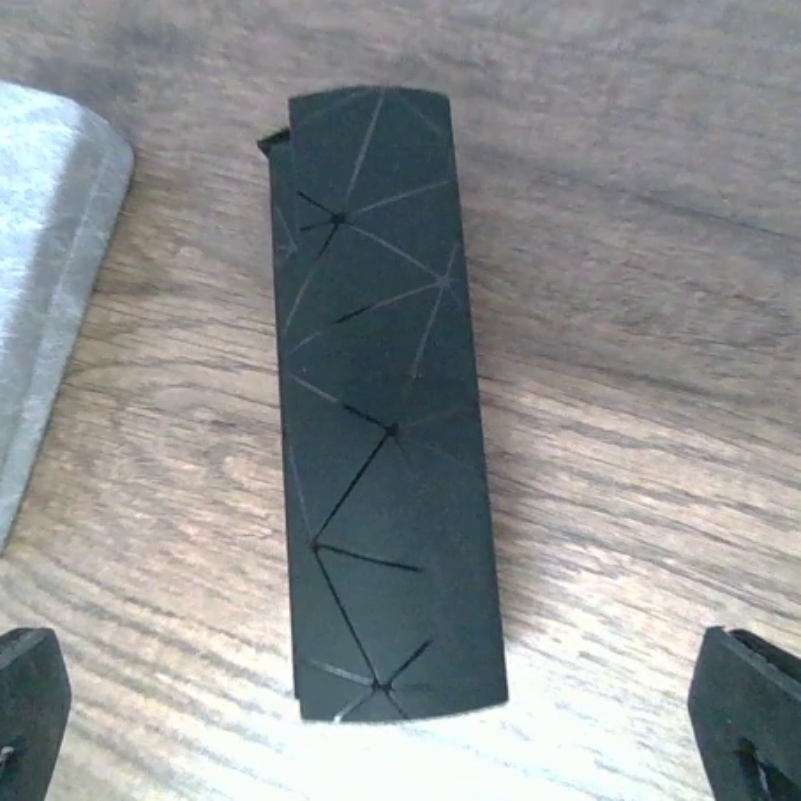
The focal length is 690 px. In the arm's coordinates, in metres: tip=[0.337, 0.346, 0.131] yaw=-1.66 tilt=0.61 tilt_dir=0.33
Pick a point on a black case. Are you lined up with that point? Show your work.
Black case: pixel (392, 560)
Spot straight below the gripper: (460, 598)
Gap right in the image: about -0.016 m
Gap up in the image: about 0.010 m
Image right, in the arm's axes = (cos(yaw), sin(yaw)) = (cos(-1.66), sin(-1.66)) = (-0.089, -0.996)
Image up, in the arm's axes = (-sin(yaw), cos(yaw)) = (0.996, -0.089)
Move = gap right * image right + gap up * image up = -0.016 * (-0.089, -0.996) + 0.010 * (0.996, -0.089) = (0.011, 0.015) m
Goal = tip + move = (0.337, 0.346) + (0.011, 0.015) = (0.348, 0.361) m
Length of the move = sqrt(0.011^2 + 0.015^2) = 0.019 m
Lined up (within 0.02 m)? 0.019 < 0.02, so yes
